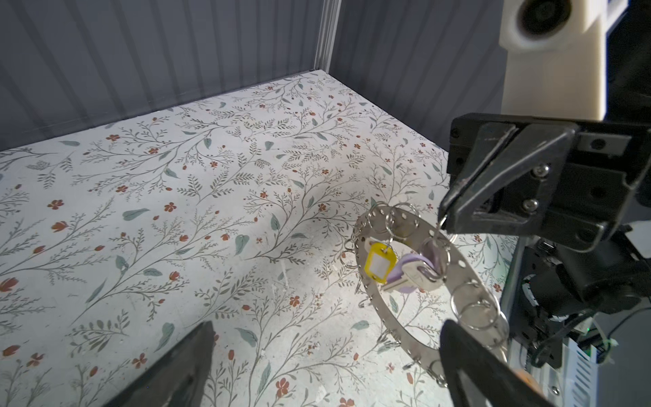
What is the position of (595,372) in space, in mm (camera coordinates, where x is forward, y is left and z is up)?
(335, -397, -232)

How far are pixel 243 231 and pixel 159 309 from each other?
13.4 centimetres

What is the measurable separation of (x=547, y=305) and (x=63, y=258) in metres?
0.679

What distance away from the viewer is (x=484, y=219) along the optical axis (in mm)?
137

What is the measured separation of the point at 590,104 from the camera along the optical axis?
0.129 m

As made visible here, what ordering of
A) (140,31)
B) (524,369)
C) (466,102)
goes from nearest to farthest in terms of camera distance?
(524,369)
(140,31)
(466,102)

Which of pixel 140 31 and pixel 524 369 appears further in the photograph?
pixel 140 31

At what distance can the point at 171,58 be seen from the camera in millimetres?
476

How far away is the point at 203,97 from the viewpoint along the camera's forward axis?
57.3 centimetres

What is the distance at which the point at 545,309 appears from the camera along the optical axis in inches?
14.08

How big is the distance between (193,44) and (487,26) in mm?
638

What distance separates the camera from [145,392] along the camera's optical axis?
6.2 centimetres

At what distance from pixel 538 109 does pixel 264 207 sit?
35.1 centimetres

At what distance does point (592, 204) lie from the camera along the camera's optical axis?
5.27 inches

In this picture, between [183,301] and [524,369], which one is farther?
[524,369]

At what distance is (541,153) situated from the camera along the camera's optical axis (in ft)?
0.412

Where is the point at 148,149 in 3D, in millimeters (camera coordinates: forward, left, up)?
(417, 324, 93)
